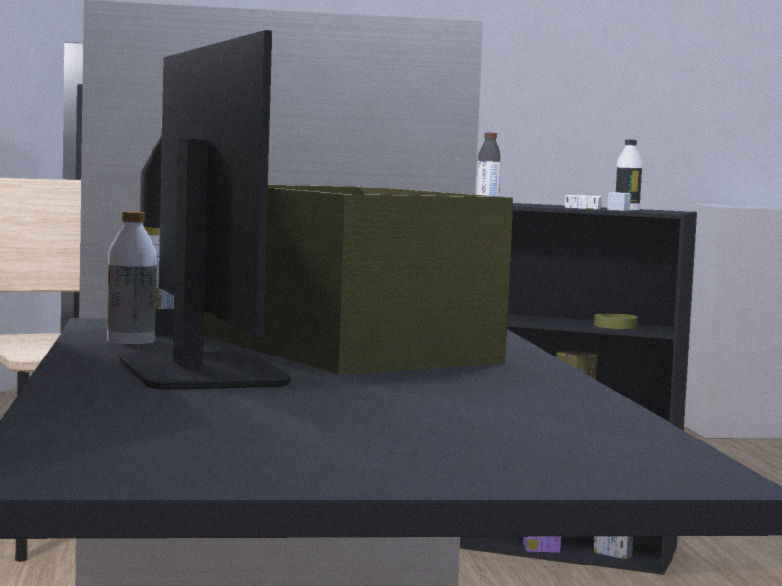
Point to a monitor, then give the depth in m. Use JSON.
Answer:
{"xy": [213, 213], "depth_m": 1.589}

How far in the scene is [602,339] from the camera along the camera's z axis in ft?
11.225

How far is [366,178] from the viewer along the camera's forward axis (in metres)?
2.490

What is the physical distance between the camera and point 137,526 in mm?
1053

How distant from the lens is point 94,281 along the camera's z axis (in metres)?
2.439

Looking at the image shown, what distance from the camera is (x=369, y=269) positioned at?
5.551 ft

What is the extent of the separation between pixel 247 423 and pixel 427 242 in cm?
45.9

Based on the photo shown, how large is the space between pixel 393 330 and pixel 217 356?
0.223 metres

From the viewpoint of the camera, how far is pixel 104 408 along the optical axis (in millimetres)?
1412

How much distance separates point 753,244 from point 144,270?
3271mm

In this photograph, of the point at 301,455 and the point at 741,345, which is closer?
the point at 301,455

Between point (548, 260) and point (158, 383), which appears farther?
point (548, 260)

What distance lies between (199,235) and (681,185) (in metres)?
3.638

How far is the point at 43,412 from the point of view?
1380mm

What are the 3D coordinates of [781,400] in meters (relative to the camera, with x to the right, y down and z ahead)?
(1.365, 0.377, 4.811)

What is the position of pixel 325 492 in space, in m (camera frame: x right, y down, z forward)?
(-0.052, 0.159, 1.098)

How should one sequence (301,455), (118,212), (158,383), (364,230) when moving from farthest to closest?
(118,212) → (364,230) → (158,383) → (301,455)

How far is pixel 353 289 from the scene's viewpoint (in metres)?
1.682
